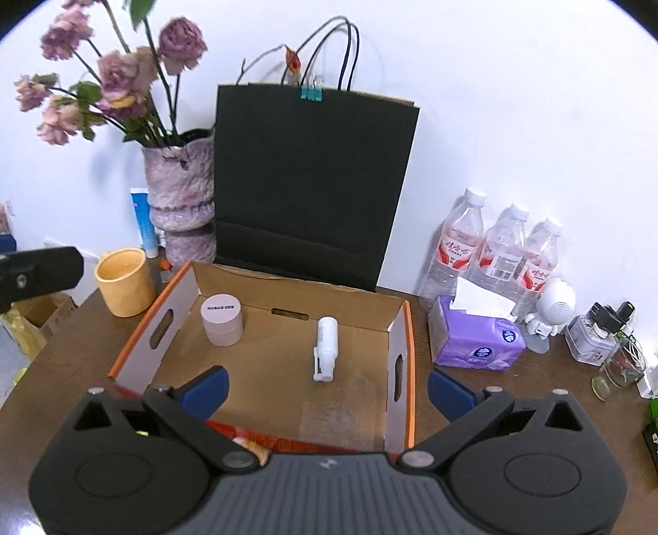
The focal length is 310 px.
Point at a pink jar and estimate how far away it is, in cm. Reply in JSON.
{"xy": [222, 319], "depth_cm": 38.5}
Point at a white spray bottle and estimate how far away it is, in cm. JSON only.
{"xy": [326, 348], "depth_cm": 40.2}
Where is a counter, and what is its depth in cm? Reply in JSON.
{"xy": [548, 367], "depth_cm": 45.0}
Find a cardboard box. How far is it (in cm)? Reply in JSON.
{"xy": [284, 288], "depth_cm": 44.5}
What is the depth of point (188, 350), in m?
0.399
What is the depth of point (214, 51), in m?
0.359
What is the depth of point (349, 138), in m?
0.314
